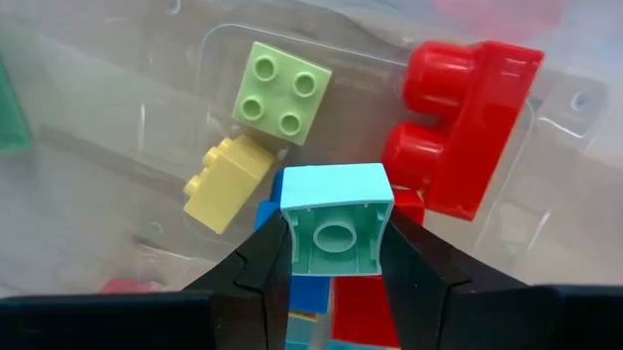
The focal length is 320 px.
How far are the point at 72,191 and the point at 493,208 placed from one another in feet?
0.73

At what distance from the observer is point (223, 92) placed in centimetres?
15.0

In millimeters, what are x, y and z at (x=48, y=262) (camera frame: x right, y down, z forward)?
(-160, 53, 194)

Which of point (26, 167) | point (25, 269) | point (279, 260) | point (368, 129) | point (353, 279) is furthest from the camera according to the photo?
point (25, 269)

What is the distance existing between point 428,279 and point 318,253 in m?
0.04

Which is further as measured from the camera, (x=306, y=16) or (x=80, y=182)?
(x=80, y=182)

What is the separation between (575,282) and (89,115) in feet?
0.87

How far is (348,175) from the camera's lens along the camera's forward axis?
10.0 cm

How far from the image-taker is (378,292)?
13.0 cm

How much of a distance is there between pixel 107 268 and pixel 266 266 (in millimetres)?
171

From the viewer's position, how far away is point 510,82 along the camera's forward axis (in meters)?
0.11

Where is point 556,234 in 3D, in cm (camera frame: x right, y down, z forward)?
(12.2, 3.0, 16.0)

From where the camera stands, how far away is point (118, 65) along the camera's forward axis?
150 mm

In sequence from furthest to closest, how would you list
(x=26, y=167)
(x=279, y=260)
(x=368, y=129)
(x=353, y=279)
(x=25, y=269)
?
(x=25, y=269)
(x=26, y=167)
(x=368, y=129)
(x=353, y=279)
(x=279, y=260)

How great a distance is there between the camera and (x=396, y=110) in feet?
0.48

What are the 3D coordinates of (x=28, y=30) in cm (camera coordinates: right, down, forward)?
(-13.2, -6.7, 14.8)

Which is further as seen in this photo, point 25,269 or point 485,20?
point 25,269

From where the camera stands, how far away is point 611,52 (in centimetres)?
13.1

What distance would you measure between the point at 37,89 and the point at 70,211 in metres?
0.07

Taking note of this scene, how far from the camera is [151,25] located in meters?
0.14

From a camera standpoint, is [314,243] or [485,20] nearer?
[314,243]

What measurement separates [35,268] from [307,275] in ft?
0.64

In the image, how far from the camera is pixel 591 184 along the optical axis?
150 mm
